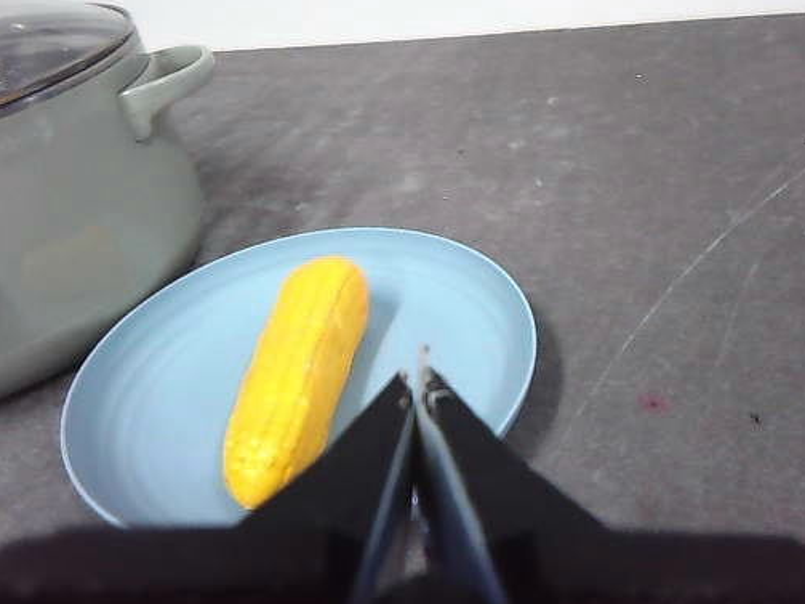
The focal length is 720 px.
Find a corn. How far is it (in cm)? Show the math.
Position in the image: (296, 377)
Endpoints: (248, 367), (339, 398)
Apparent size = √((339 − 248)² + (398 − 367)²) = 96 px
Actual size ≈ 3.9 cm
Distance from the camera = focal length × actual size / apparent size = 720 × 3.9 / 96 = 29.2 cm
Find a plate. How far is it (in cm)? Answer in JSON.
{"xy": [151, 414], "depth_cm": 32.2}
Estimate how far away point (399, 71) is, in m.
0.71
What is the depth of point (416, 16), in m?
0.78
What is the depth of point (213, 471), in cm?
29.0
